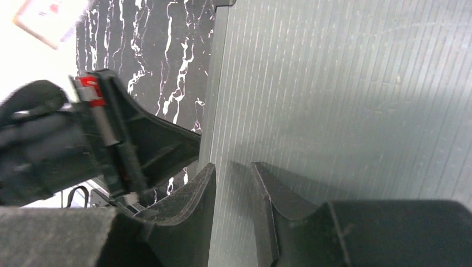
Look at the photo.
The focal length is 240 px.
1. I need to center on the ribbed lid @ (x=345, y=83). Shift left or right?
right
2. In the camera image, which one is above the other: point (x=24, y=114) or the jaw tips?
point (x=24, y=114)
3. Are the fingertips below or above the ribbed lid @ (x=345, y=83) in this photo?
below
